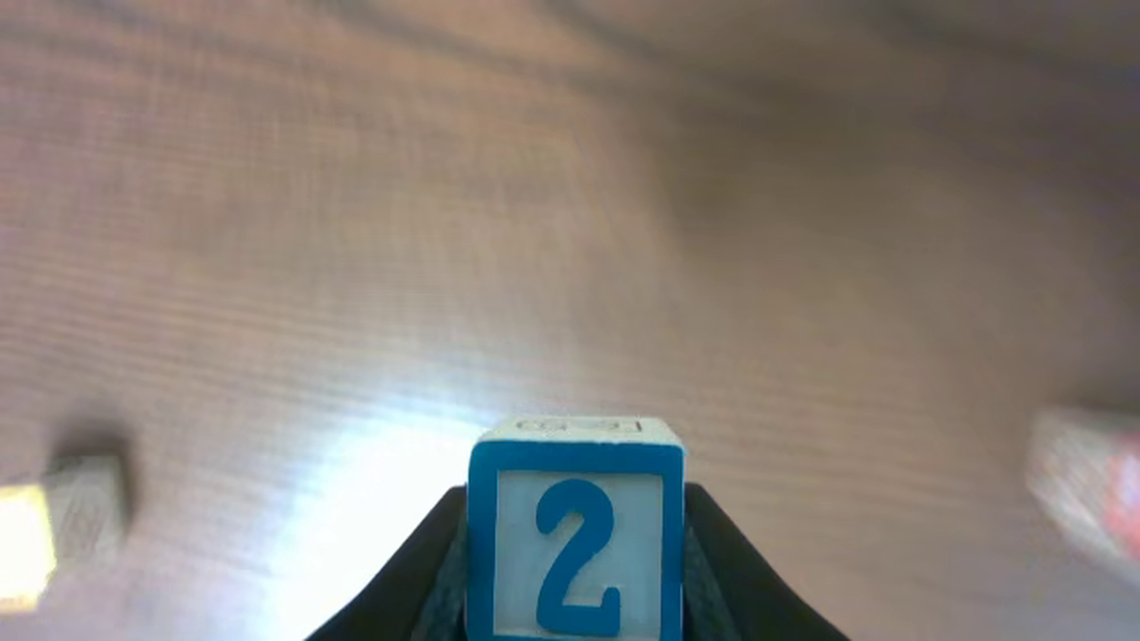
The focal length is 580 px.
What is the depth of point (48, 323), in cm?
21.0
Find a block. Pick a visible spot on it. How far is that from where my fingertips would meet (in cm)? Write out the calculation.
Where the fingertips would meet: pixel (563, 530), depth ~ 9.5 cm
Block: pixel (576, 479), depth ~ 7.8 cm
Ahead = object depth - fingertip depth = 7.8 - 9.5 = -1.7 cm
Right of the fingertips ~ 0.2 cm
Down from the fingertips ~ -1.3 cm
Total distance = sqrt(ahead**2 + right**2 + down**2) = sqrt((-1.7)**2 + 0.2**2 + (-1.3)**2) = 2.1 cm
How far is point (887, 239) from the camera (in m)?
0.18
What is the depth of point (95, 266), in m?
0.21
